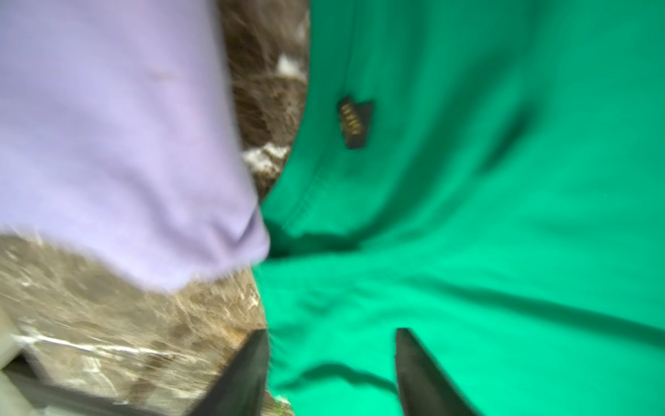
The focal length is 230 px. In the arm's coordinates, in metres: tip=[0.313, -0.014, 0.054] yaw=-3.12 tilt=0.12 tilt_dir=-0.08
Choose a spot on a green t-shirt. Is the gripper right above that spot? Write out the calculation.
Green t-shirt: at (481, 231)
Going straight down, the gripper lands at: (339, 264)
Offset right in the picture: about 0.071 m
Offset up in the picture: about 0.026 m
Picture right, in the arm's axes = (cos(yaw), sin(yaw)) = (cos(-3.12), sin(-3.12)) = (-1.000, -0.022)
Picture up, in the arm's axes = (-sin(yaw), cos(yaw)) = (0.022, -1.000)
Move = offset right * picture right + offset up * picture up = 0.071 * (-1.000, -0.022) + 0.026 * (0.022, -1.000) = (-0.070, -0.028) m
Target = tip + move = (0.313, -0.014) + (-0.070, -0.028) = (0.243, -0.042) m
Distance to move = sqrt((-0.070)^2 + (-0.028)^2) = 0.075 m
Lined up (within 0.02 m)? 0.075 >= 0.02, so no
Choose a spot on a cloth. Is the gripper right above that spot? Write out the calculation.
Cloth: at (125, 179)
Going straight down, the gripper lands at: (339, 264)
Offset right in the picture: about -0.073 m
Offset up in the picture: about 0.060 m
Picture right, in the arm's axes = (cos(yaw), sin(yaw)) = (cos(-3.12), sin(-3.12)) = (-1.000, -0.022)
Picture up, in the arm's axes = (-sin(yaw), cos(yaw)) = (0.022, -1.000)
Move = offset right * picture right + offset up * picture up = -0.073 * (-1.000, -0.022) + 0.060 * (0.022, -1.000) = (0.074, -0.058) m
Target = tip + move = (0.313, -0.014) + (0.074, -0.058) = (0.387, -0.072) m
Distance to move = sqrt(0.074^2 + (-0.058)^2) = 0.094 m
Lined up (within 0.02 m)? 0.094 >= 0.02, so no
